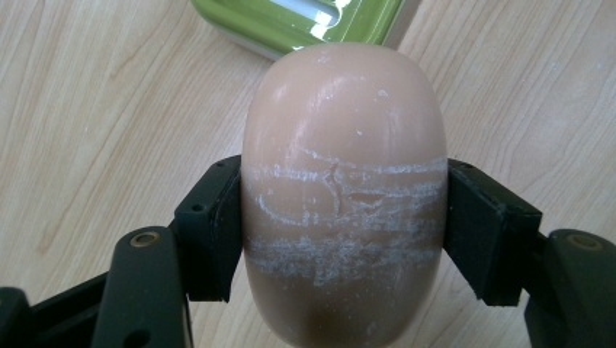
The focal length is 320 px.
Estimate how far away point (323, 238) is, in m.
0.07
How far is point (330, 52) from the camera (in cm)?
7.1
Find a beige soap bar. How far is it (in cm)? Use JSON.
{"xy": [345, 157], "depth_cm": 6.5}
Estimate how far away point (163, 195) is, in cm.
18.0
